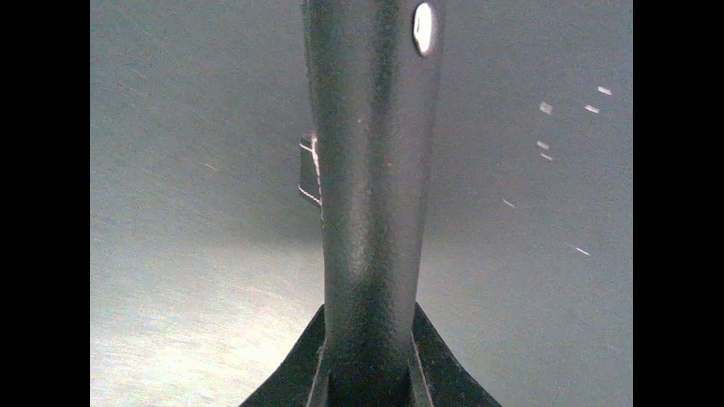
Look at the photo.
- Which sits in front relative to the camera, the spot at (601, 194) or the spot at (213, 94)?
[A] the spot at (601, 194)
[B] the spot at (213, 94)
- [B]
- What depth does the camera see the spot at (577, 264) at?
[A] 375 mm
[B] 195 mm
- [B]
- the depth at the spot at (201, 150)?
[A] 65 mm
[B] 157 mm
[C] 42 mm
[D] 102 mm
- [B]
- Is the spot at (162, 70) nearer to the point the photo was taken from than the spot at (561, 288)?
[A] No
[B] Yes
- [B]
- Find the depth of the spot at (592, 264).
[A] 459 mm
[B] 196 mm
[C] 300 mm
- [B]
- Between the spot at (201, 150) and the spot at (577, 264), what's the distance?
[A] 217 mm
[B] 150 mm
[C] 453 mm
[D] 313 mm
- [A]
